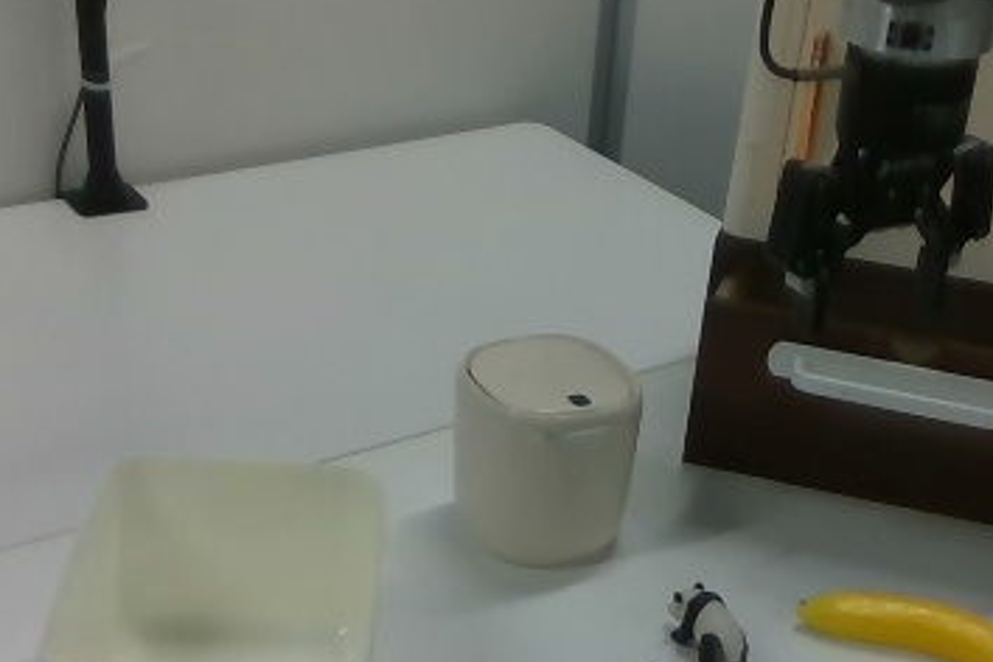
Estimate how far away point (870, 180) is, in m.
0.990
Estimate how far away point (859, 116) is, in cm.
96.8
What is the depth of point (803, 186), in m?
0.974
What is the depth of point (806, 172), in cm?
97.2
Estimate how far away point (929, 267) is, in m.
1.064
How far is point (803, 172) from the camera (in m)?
0.974
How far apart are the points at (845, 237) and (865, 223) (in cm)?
1.4
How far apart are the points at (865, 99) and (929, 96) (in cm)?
3.6
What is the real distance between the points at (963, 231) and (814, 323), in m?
0.116
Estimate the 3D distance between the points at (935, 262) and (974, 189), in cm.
5.0
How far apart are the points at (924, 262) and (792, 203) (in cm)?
12.7
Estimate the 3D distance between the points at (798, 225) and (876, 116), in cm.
7.4
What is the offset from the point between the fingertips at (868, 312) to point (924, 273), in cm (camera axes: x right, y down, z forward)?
3.7, -2.6, 1.3
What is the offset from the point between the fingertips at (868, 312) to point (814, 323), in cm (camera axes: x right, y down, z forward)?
-3.7, 1.1, -3.2
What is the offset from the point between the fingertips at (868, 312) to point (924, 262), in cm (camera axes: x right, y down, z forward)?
3.7, -3.3, 1.1
